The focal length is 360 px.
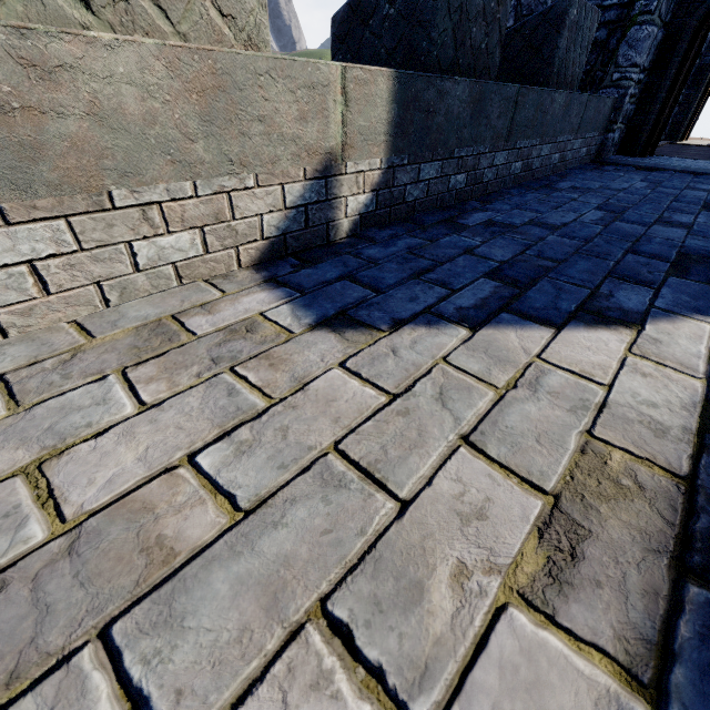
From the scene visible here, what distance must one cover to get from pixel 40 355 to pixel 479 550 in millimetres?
1762

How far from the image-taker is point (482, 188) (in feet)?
13.5

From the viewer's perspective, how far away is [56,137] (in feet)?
4.46

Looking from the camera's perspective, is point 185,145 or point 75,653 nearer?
point 75,653

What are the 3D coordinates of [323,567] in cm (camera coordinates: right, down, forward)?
(-7, 48, 81)

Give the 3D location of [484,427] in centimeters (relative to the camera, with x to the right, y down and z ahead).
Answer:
(43, 24, 119)

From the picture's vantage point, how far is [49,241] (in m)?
1.48

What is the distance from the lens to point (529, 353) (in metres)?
1.56

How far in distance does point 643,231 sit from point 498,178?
1.76m

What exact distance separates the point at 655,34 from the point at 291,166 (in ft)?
27.5

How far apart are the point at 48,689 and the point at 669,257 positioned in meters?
3.76

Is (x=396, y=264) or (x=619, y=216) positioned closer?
(x=396, y=264)

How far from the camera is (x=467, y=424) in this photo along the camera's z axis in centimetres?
121

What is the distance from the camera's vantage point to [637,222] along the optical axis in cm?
346

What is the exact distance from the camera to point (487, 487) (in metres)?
1.01

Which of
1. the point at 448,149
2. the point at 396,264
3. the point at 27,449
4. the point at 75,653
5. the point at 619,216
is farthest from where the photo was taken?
the point at 619,216

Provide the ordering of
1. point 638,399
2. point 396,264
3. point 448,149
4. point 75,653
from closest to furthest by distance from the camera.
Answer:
point 75,653 → point 638,399 → point 396,264 → point 448,149

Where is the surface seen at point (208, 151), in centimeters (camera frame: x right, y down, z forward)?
(-74, -102, 178)

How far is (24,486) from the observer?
98 centimetres

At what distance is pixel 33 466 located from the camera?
1036 mm

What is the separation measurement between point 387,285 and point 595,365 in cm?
111

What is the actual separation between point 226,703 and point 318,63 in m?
2.67

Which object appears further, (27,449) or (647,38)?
(647,38)
